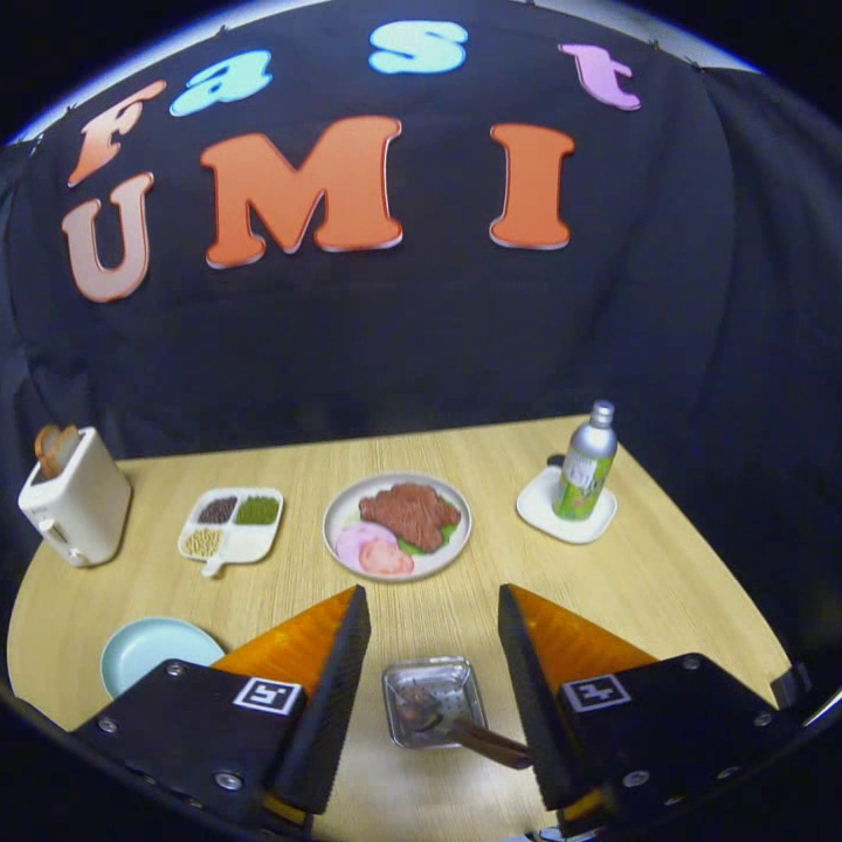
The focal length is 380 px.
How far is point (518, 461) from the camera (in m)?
0.689
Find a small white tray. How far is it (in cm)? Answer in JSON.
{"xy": [244, 545], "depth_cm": 48.8}
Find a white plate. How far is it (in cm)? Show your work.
Position in the image: (344, 512)
Edges: (322, 527), (470, 527)
Apparent size = 470 − 322 = 148 px
Physical size ≈ 21.2 cm
Distance = focal length × physical size / apparent size = 380 × 21.2 / 148 = 54.4 cm
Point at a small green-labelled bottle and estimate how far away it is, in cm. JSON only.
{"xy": [593, 442], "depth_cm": 45.8}
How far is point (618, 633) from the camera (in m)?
0.357
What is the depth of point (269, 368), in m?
0.709
